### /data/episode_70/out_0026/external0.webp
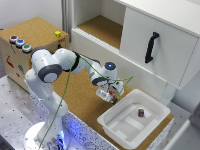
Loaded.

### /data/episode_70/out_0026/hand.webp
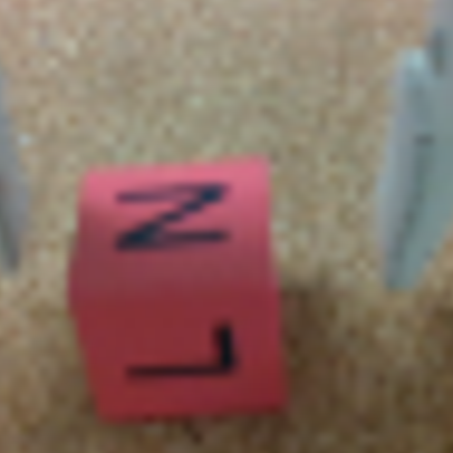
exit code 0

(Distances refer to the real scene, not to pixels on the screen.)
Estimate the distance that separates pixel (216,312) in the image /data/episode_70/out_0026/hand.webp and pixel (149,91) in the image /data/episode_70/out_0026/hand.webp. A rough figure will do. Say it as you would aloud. four inches
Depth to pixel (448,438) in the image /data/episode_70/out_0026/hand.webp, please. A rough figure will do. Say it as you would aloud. seven inches
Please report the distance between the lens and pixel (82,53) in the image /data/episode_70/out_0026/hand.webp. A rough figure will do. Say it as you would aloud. eleven inches
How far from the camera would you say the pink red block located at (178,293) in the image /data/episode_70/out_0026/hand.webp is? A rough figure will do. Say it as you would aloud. seven inches
